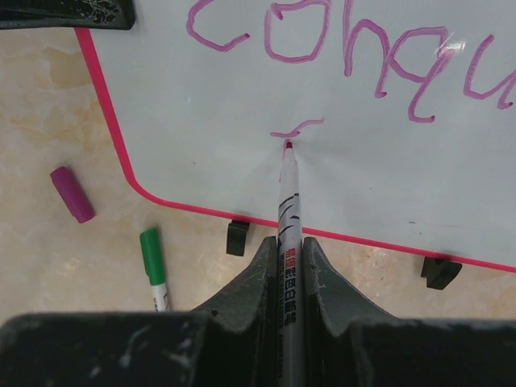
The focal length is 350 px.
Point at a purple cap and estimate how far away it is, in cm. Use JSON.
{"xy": [68, 189], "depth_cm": 25.2}
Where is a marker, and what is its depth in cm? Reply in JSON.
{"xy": [150, 239], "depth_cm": 25.7}
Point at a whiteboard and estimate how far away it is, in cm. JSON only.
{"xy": [447, 172], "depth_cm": 18.3}
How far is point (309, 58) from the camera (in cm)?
14.1
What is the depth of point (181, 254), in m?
0.267
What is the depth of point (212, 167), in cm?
19.9
